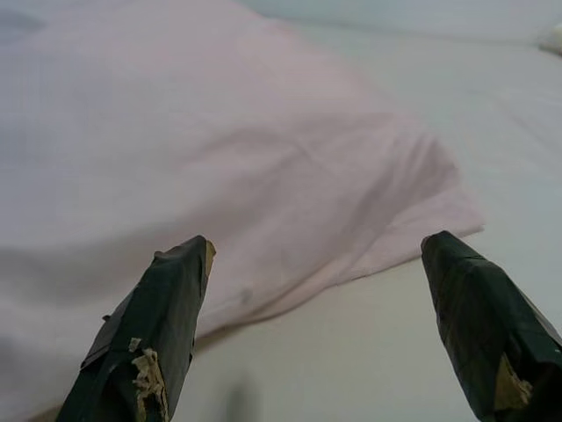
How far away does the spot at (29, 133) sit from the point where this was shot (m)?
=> Somewhere near 0.153 meters.
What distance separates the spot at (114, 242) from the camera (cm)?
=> Looks like 14.7 centimeters.
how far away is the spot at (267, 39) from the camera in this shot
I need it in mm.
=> Close to 250 millimeters.
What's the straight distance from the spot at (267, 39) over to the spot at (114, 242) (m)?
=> Around 0.177 meters.
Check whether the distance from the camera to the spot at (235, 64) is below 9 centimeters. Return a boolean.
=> false
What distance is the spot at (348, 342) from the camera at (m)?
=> It's roughly 0.232 meters from the lens.
